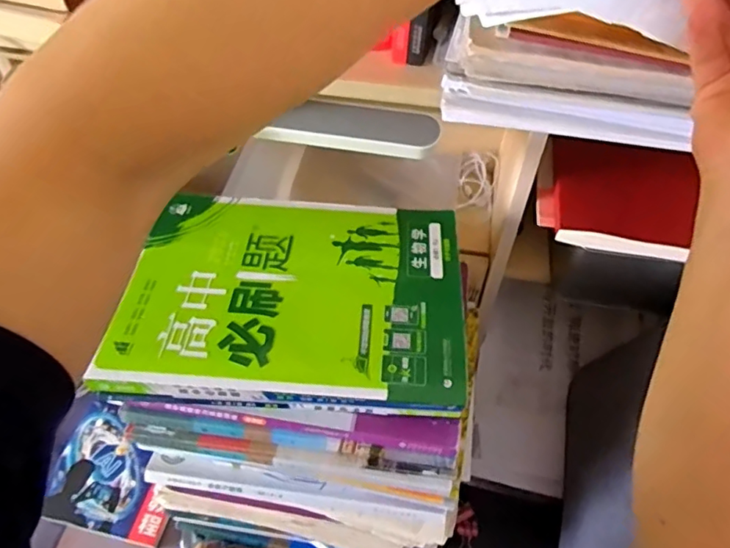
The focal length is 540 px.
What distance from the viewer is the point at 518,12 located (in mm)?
311

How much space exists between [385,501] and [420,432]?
4.22 inches

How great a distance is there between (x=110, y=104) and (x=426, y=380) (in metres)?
0.311

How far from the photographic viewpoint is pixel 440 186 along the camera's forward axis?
2.238 ft

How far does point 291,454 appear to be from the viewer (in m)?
0.479

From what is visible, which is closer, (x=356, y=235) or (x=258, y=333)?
(x=258, y=333)

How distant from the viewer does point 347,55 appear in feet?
0.631

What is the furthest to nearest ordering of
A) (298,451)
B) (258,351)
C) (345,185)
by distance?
(345,185) > (298,451) > (258,351)

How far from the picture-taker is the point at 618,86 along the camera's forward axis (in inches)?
14.04

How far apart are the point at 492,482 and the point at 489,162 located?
40.4 cm

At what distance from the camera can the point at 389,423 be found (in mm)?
460

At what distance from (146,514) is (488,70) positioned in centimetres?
63.0

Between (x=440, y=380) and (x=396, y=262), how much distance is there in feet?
0.400

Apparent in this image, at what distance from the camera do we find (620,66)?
1.141ft

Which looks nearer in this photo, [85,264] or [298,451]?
[85,264]

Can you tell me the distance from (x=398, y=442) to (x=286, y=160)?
36.9 cm

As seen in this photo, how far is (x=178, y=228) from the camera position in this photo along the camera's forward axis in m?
0.511

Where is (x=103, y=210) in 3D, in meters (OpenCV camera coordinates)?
(-0.084, -0.020, 0.173)

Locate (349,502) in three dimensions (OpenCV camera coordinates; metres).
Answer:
(-0.015, 0.223, 0.528)

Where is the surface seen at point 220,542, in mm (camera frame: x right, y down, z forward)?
(-170, 317, 639)

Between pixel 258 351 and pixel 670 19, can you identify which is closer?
pixel 670 19

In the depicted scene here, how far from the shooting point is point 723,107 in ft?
0.890

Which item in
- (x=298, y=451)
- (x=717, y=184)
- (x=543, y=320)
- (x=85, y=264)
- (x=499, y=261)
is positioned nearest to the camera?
(x=85, y=264)
